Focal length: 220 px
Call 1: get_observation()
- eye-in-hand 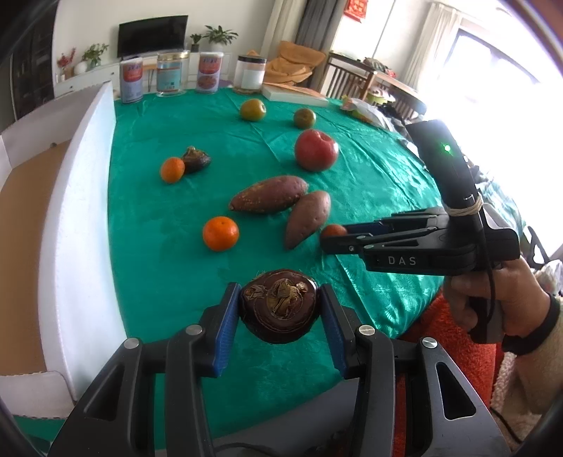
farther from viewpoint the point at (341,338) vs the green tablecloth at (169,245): green tablecloth at (169,245)
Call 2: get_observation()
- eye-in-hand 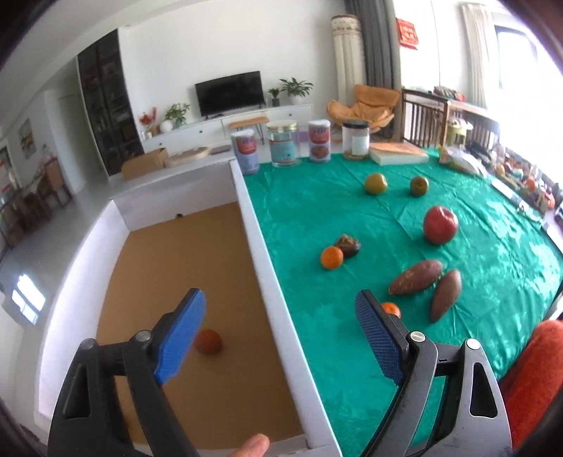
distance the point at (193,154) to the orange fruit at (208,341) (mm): 2638
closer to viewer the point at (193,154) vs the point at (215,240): point at (215,240)
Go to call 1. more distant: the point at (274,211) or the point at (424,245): point at (274,211)
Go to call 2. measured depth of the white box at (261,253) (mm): 205
